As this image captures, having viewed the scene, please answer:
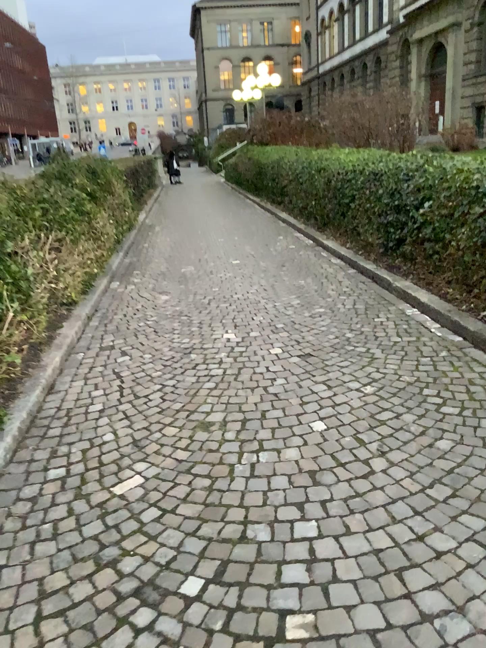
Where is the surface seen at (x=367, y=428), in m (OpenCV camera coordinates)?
(0.66, 0.58, 2.82)

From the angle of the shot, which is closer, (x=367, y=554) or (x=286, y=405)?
(x=367, y=554)

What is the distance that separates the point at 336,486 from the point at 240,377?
1.36m

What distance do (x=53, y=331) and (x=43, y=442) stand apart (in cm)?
187

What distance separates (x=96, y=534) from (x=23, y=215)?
2.98 meters

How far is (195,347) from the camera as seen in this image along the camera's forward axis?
167 inches

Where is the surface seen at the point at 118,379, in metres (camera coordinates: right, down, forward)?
(-0.86, 0.44, 3.75)

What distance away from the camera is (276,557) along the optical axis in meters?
1.98

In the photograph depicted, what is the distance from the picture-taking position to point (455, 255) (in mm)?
4789

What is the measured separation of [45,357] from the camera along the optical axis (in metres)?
4.14

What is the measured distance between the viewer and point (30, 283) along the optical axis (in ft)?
13.4

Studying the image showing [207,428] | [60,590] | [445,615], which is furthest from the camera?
[207,428]

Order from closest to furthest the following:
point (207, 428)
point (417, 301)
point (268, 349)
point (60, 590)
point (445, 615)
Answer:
point (445, 615)
point (60, 590)
point (207, 428)
point (268, 349)
point (417, 301)

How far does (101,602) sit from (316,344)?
2.57 metres

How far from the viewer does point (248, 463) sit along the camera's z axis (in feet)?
8.55

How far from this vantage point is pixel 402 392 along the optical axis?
3.18m

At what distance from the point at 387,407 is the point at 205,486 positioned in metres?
1.17

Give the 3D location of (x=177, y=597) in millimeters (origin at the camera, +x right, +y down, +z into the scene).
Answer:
(-223, 965, 1841)

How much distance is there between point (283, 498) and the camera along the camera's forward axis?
2311 millimetres

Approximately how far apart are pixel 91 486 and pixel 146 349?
72.5 inches

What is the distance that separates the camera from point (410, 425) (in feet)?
9.22

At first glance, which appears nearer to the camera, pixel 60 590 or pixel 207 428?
pixel 60 590
